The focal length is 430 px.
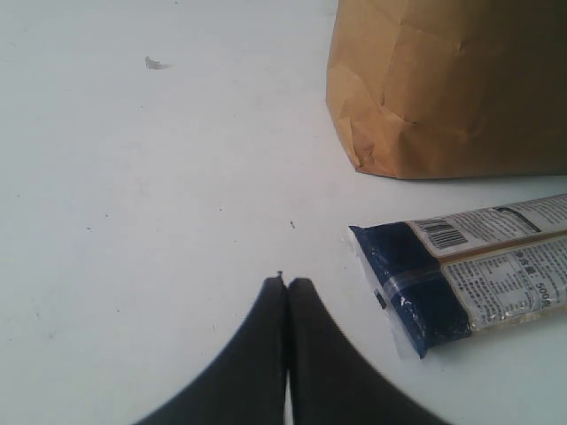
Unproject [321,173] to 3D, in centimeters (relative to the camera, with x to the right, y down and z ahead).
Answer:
(3.3, -1.7, 37.5)

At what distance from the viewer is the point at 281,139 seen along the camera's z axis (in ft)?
1.34

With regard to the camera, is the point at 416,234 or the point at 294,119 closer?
the point at 416,234

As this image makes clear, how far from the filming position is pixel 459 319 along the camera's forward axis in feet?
0.82

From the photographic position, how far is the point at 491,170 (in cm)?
36.1

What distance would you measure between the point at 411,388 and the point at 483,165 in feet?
0.64

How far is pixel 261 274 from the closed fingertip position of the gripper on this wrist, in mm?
171

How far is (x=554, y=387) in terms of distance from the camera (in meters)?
0.24

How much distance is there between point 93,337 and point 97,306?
0.02m

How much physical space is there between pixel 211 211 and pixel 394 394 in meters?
0.27

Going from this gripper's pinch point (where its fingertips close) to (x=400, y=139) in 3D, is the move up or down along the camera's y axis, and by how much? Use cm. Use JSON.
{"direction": "up", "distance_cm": 7.3}

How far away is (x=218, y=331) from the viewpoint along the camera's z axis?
0.26 meters

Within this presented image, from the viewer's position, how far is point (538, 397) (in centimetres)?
24.0

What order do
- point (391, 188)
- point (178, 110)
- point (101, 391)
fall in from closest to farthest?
1. point (101, 391)
2. point (391, 188)
3. point (178, 110)

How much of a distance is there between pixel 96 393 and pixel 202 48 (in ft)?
1.37

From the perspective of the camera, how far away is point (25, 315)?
254 mm

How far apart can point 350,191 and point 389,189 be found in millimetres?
34

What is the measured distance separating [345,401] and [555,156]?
0.38 m

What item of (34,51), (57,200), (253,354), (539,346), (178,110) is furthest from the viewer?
(34,51)

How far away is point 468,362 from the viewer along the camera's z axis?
25.3cm

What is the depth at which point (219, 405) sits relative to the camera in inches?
2.48

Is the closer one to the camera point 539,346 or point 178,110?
point 539,346

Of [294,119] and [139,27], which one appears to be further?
[139,27]

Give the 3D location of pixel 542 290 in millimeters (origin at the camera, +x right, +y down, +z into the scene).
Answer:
(159, 60, 269)

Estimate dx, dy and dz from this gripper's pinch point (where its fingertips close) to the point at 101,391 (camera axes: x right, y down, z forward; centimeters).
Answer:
(-9.4, 7.0, 10.6)

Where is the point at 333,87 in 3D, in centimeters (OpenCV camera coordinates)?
(4.9, -10.2, 42.1)

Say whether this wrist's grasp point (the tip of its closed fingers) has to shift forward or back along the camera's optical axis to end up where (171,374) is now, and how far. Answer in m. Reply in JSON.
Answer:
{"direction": "forward", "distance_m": 0.115}
